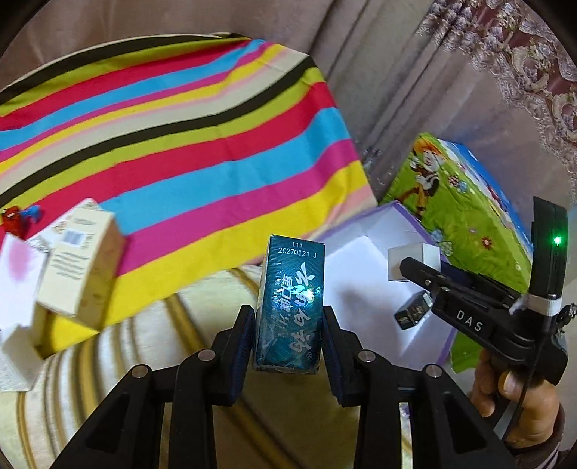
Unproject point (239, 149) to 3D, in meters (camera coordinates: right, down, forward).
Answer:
(-0.075, -0.132, 0.335)

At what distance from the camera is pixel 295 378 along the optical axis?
113 mm

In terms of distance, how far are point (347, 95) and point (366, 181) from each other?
1.935 feet

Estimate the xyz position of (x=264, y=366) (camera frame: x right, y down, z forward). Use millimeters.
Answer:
(-11, 58, 90)

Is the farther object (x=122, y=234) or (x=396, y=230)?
(x=396, y=230)

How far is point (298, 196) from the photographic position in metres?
0.310

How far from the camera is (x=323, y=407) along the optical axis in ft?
0.327

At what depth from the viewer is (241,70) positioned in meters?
0.432

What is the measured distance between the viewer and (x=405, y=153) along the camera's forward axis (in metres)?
0.895

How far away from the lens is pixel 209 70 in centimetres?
44.4

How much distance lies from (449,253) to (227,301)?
25.78 inches

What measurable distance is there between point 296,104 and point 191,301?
370 millimetres

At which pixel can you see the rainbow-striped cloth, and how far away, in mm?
[184,142], 309 mm

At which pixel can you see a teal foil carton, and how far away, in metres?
(291, 304), 0.102 metres

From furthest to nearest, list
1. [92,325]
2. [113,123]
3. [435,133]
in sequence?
[435,133]
[113,123]
[92,325]

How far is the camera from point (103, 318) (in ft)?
0.468

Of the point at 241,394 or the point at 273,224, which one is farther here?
the point at 273,224

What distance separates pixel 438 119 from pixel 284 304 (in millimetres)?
984

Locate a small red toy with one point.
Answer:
[14, 216]

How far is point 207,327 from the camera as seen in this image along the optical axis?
0.430ft

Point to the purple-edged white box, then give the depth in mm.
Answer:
(367, 291), 396 mm
